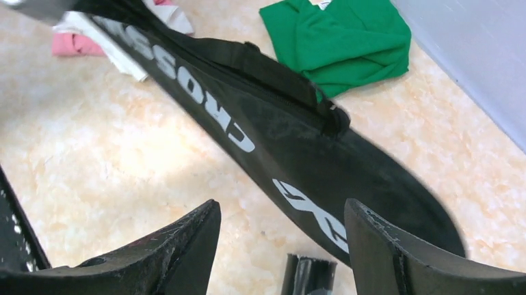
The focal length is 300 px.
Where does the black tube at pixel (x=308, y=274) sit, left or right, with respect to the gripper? right
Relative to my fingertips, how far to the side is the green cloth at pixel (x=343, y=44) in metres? 0.094 right
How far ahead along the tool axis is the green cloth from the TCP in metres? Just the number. 0.392
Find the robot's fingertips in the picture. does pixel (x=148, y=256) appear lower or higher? lower
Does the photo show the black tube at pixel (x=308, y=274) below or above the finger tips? below
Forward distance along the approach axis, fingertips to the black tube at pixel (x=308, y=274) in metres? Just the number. 0.052
